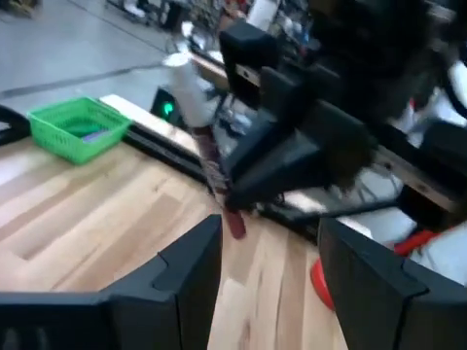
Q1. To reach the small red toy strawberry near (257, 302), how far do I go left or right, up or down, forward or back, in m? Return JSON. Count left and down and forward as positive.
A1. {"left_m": null, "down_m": null, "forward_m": null}

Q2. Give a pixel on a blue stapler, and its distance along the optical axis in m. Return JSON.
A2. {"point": null, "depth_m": null}

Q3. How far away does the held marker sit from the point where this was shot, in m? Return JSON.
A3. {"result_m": 0.15}

